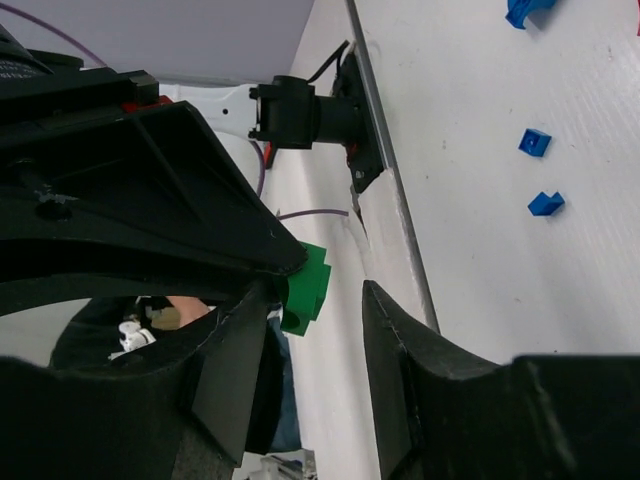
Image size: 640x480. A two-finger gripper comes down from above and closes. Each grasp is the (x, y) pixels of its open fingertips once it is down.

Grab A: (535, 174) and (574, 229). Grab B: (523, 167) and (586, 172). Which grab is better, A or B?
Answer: A

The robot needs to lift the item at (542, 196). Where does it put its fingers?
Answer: [[537, 188], [562, 221]]

